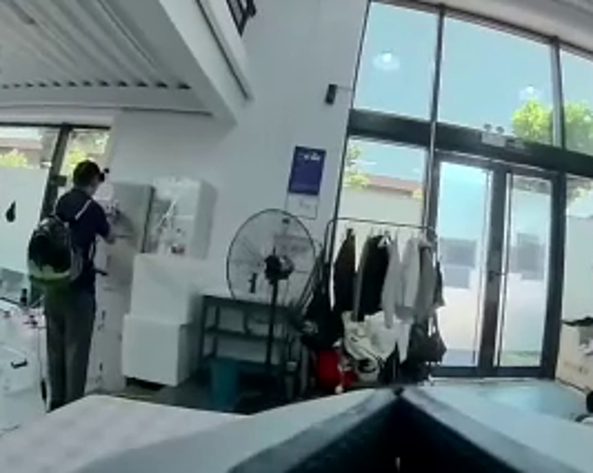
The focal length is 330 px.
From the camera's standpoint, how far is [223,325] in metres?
2.98

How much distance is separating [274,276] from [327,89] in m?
1.94

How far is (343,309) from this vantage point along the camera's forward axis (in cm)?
276.8

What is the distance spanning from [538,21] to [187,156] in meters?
4.38

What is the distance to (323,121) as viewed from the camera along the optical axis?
3.12 metres

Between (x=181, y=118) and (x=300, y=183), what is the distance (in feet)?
4.57

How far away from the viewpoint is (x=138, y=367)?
263.1 cm

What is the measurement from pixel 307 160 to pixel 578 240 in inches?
123.84

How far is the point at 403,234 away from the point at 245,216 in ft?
4.83

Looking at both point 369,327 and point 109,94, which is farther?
point 109,94

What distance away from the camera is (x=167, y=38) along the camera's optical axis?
2006 millimetres

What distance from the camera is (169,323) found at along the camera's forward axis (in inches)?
102.92

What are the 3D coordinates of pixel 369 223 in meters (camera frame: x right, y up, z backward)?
(0.680, 0.126, -3.093)

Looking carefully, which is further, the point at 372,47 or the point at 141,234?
the point at 372,47

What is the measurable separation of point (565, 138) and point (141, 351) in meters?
4.85

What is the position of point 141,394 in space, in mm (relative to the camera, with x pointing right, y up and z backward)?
(-1300, -1246, -2611)

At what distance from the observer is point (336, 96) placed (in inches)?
123.40

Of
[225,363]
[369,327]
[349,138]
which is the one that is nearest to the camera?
[225,363]

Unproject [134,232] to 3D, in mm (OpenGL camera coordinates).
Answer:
(-1364, 32, -2843)

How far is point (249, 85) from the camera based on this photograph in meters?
3.02

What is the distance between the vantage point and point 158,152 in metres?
3.29

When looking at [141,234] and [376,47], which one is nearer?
[141,234]

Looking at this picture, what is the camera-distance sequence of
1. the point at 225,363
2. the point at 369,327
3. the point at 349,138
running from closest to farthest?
the point at 225,363 → the point at 369,327 → the point at 349,138
